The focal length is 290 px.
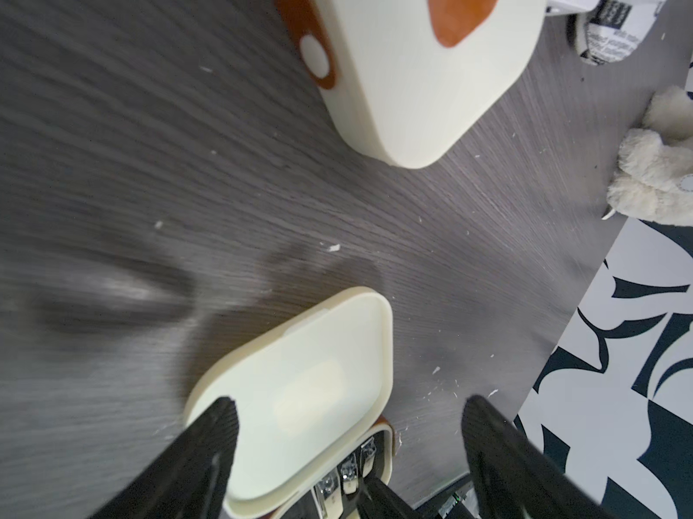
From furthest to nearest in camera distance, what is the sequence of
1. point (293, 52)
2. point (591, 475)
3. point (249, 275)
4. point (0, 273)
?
point (591, 475) > point (249, 275) > point (293, 52) > point (0, 273)

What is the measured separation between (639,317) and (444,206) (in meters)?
0.70

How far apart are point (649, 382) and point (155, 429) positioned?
0.83 m

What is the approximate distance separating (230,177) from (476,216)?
0.580ft

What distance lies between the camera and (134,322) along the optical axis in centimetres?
9.8

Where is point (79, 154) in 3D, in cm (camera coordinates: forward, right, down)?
(7.4, -6.9, -2.6)

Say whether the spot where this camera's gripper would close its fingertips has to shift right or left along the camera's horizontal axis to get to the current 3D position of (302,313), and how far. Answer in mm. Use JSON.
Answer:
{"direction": "left", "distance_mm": 20}

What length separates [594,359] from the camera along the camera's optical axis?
637 mm

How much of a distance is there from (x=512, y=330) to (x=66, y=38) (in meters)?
0.44

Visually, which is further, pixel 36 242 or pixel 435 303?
pixel 435 303

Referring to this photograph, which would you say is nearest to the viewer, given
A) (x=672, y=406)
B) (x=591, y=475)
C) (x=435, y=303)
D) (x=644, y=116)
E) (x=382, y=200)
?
(x=382, y=200)

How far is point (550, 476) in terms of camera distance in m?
0.07

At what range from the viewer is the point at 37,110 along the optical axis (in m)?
0.07

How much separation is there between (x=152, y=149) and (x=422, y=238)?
0.472 ft

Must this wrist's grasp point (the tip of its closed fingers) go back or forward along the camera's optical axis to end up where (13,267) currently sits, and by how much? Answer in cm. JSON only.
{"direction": "back", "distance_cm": 2.2}

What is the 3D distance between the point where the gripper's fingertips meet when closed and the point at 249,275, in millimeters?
60

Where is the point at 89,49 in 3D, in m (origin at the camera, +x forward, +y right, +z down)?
(0.068, -0.062, -0.047)

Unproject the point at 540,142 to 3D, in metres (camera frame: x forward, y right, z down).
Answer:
(0.232, 0.155, -0.088)

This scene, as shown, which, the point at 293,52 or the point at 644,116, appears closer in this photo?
the point at 293,52

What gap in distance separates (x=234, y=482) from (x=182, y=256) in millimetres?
111

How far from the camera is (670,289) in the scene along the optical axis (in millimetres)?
587

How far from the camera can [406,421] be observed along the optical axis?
10.89 inches

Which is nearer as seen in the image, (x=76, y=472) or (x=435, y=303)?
(x=76, y=472)

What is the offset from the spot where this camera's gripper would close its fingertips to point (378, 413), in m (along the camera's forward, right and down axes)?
(0.097, 0.022, 0.046)

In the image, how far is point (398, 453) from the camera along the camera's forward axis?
0.969 ft

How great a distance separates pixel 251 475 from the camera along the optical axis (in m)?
0.15

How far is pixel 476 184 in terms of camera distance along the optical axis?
19.6cm
